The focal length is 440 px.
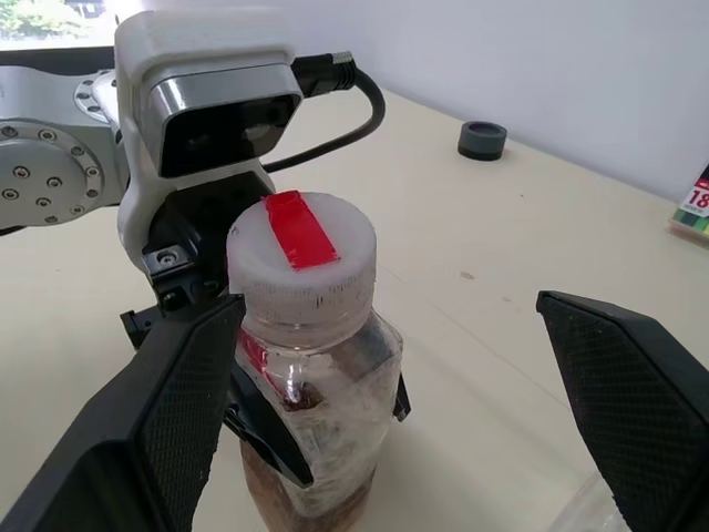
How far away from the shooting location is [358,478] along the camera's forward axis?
0.164 meters

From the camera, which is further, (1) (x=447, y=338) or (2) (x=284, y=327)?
(1) (x=447, y=338)

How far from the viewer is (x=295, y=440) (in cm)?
13.1

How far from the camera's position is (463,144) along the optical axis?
61.1cm

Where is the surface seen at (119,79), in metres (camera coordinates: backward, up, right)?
(-0.122, 0.053, -0.065)

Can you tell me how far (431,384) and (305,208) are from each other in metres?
0.213

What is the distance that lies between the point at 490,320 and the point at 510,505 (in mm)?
147

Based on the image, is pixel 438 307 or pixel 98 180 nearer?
pixel 98 180

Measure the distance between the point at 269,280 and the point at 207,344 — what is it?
0.032m

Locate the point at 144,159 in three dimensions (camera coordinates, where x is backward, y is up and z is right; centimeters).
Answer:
(-14.9, 3.7, -7.0)

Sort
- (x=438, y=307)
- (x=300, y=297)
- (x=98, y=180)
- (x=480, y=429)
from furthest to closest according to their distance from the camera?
(x=438, y=307) → (x=480, y=429) → (x=98, y=180) → (x=300, y=297)

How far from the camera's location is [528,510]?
234mm

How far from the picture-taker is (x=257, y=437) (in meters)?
0.136

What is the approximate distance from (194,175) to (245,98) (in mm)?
50

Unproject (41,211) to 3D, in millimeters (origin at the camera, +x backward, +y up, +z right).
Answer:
(-204, 27, -146)

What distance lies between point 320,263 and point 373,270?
1.7cm

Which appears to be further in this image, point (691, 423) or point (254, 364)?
point (254, 364)

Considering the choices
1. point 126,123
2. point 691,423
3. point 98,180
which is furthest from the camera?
point 98,180

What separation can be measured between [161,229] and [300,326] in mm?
84

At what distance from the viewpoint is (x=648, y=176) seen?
546 mm

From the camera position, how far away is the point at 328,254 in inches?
4.48

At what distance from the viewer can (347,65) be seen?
0.158m

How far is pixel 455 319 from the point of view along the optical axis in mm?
349
